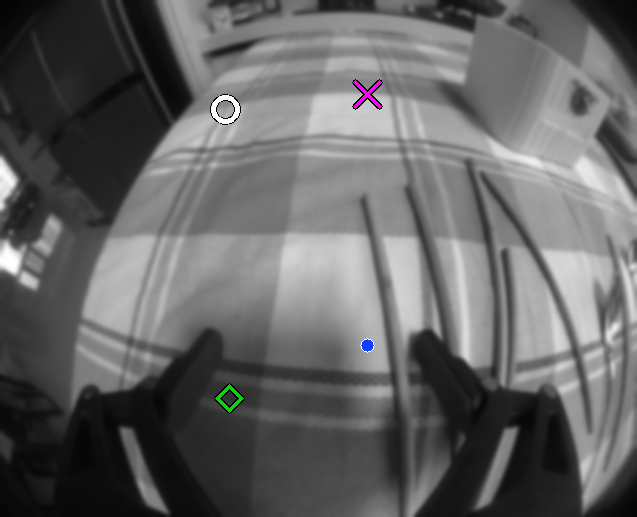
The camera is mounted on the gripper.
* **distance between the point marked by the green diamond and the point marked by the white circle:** 273 mm
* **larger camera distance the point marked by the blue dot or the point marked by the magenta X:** the point marked by the magenta X
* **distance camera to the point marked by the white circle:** 223 mm
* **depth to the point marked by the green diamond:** 103 mm
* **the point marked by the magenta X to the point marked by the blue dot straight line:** 244 mm
